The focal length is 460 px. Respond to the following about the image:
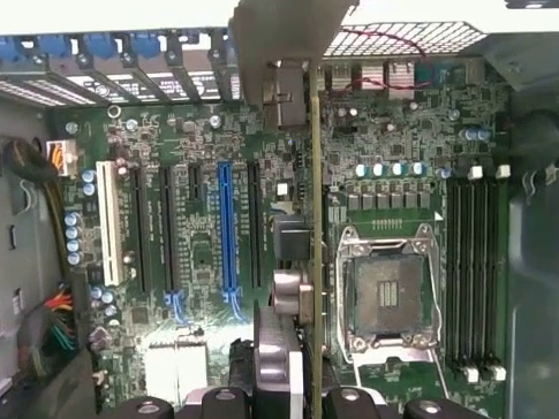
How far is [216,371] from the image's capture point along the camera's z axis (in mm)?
329

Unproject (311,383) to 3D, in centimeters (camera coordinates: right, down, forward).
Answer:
(0.8, 4.5, 11.6)

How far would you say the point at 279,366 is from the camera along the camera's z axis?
11.6 cm

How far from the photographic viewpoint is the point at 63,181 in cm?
31.2

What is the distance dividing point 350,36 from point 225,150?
0.124 meters

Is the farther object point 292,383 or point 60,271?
point 60,271

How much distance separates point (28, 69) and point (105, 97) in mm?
80

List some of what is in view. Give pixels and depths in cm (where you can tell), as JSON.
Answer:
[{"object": "processor socket", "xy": [386, 295], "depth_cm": 33.6}, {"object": "gpu", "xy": [317, 237]}]

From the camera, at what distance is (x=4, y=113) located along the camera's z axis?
251mm

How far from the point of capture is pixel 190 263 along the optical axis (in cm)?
32.3

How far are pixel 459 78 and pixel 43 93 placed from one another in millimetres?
270

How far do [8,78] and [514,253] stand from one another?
340 millimetres

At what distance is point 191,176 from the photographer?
1.022ft

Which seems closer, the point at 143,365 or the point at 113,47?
the point at 113,47

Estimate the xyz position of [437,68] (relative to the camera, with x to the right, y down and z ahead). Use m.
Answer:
(0.108, -0.096, 0.317)

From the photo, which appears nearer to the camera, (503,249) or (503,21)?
(503,21)

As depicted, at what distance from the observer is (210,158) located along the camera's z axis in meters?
0.319

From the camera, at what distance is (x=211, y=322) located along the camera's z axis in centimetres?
32.6
